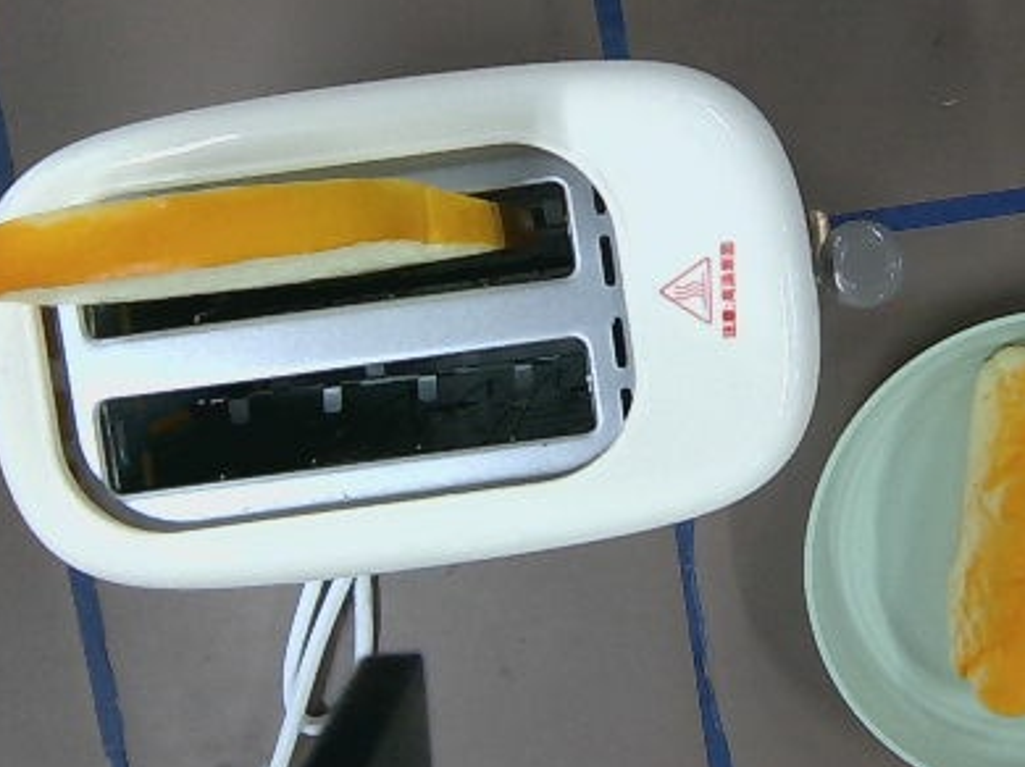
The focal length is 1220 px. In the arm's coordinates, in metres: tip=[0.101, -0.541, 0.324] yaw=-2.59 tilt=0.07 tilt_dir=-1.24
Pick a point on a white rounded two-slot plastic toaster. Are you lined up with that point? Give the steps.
White rounded two-slot plastic toaster: pixel (724, 416)
Spot straight below the gripper: (737, 428)
Error right in the image: about -0.004 m
Error up in the image: about 0.003 m
Image right, in the arm's axes = (cos(yaw), sin(yaw)) = (cos(-2.59), sin(-2.59)) = (-0.852, -0.524)
Image up, in the arm's axes = (-sin(yaw), cos(yaw)) = (0.524, -0.852)
Move = error right * image right + error up * image up = -0.004 * (-0.852, -0.524) + 0.003 * (0.524, -0.852) = (0.005, 0.000) m
New position = tip + move = (0.101, -0.541) + (0.005, 0.000) = (0.106, -0.541) m
Length of the move = sqrt(0.005^2 + 0.000^2) = 0.005 m
Lined up (within 0.02 m)? 0.005 < 0.02, so yes
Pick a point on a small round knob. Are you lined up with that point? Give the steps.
Small round knob: pixel (860, 263)
Spot straight below the gripper: (737, 428)
Error right in the image: about 0.035 m
Error up in the image: about 0.040 m
Image right, in the arm's axes = (cos(yaw), sin(yaw)) = (cos(-2.59), sin(-2.59)) = (-0.852, -0.524)
Image up, in the arm's axes = (-sin(yaw), cos(yaw)) = (0.524, -0.852)
Move = error right * image right + error up * image up = 0.035 * (-0.852, -0.524) + 0.040 * (0.524, -0.852) = (-0.009, -0.052) m
New position = tip + move = (0.101, -0.541) + (-0.009, -0.052) = (0.092, -0.593) m
Length of the move = sqrt((-0.009)^2 + (-0.052)^2) = 0.053 m
Lined up (within 0.02 m)? 0.053 >= 0.02, so no
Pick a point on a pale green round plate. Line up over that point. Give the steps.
Pale green round plate: pixel (876, 602)
Spot straight below the gripper: (737, 428)
Error right in the image: about 0.060 m
Error up in the image: about -0.106 m
Image right, in the arm's axes = (cos(yaw), sin(yaw)) = (cos(-2.59), sin(-2.59)) = (-0.852, -0.524)
Image up, in the arm's axes = (-sin(yaw), cos(yaw)) = (0.524, -0.852)
Move = error right * image right + error up * image up = 0.060 * (-0.852, -0.524) + (-0.106) * (0.524, -0.852) = (-0.107, 0.059) m
New position = tip + move = (0.101, -0.541) + (-0.107, 0.059) = (-0.006, -0.482) m
Length of the move = sqrt((-0.107)^2 + 0.059^2) = 0.122 m
Already lined up (within 0.02 m)? 0.122 >= 0.02, so no
